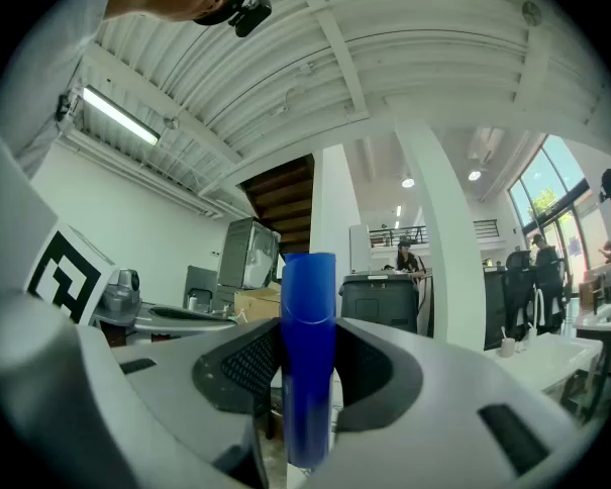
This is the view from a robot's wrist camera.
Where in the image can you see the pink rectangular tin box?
can't see any pink rectangular tin box
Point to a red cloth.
no red cloth in this image
